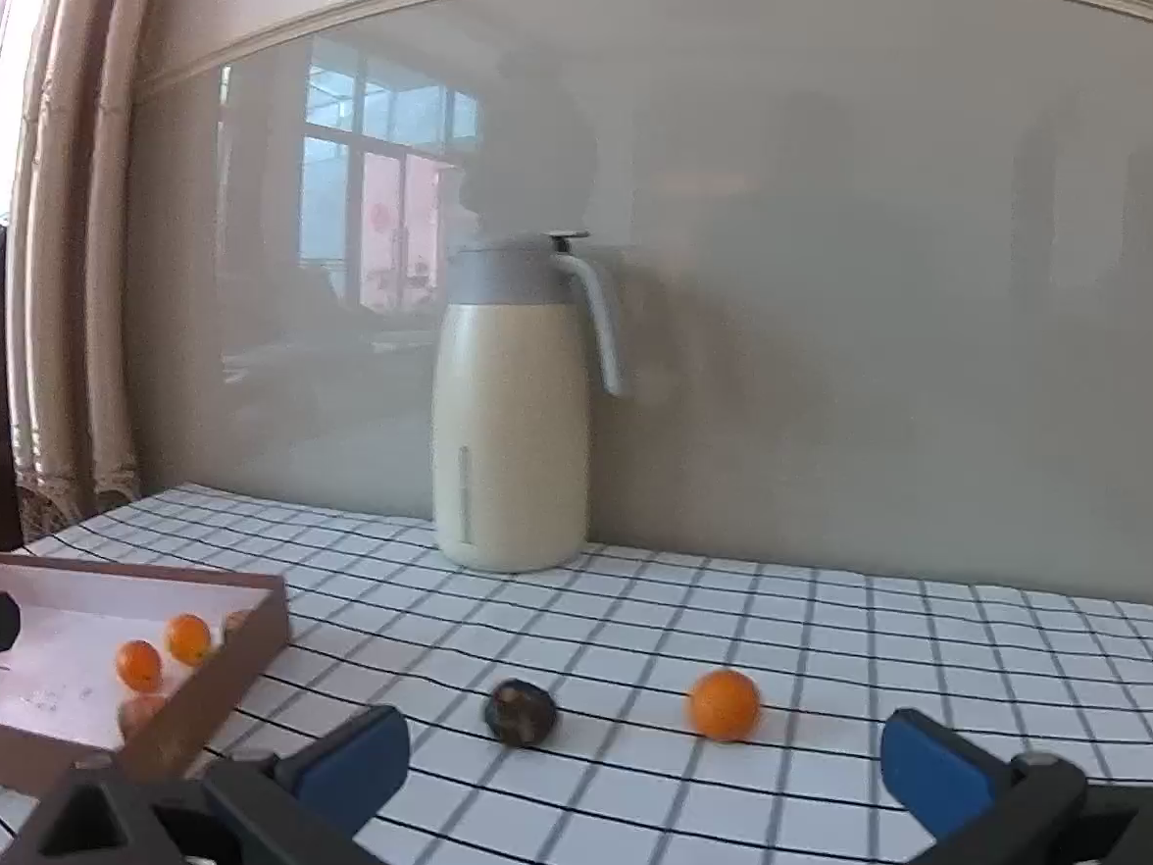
Tell me the width of the orange located at x=723, y=704 in the real world.
(A) 2.3 cm (B) 3.8 cm
-> (B) 3.8 cm
How far is the box located at x=47, y=713 to the orange located at x=723, y=704?
(A) 40.9 cm (B) 19.9 cm (C) 9.7 cm
-> (A) 40.9 cm
